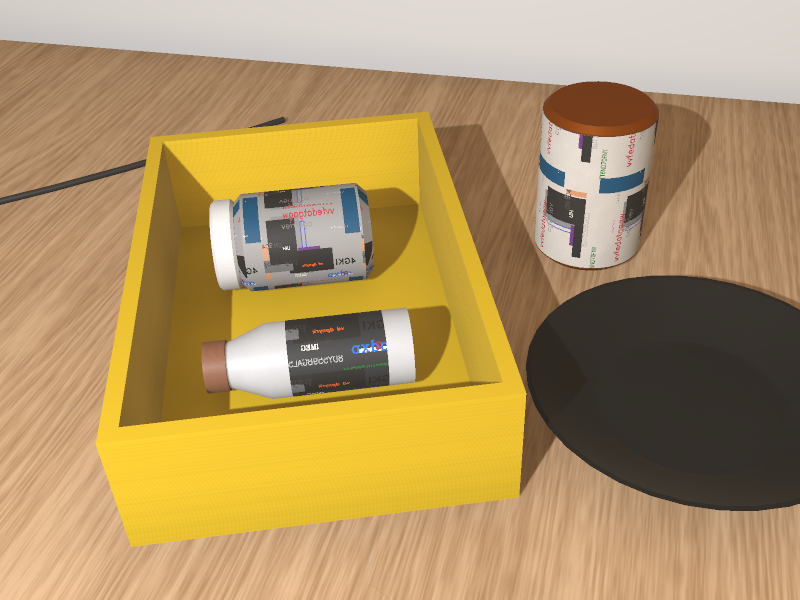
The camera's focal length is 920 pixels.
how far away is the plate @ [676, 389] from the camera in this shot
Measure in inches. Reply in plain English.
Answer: Close to 21.0 inches.
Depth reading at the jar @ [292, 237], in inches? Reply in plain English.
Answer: I'd estimate 22.9 inches.
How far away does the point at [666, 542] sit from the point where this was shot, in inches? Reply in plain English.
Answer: It's about 17.8 inches away.
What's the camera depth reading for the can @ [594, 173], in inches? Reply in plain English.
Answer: About 22.9 inches.
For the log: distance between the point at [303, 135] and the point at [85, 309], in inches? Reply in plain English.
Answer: approx 7.6 inches
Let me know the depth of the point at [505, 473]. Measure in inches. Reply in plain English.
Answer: It's 18.3 inches away.
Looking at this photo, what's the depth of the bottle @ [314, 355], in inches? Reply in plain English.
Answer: That's 20.2 inches.
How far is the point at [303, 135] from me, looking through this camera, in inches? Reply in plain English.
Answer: Close to 25.9 inches.
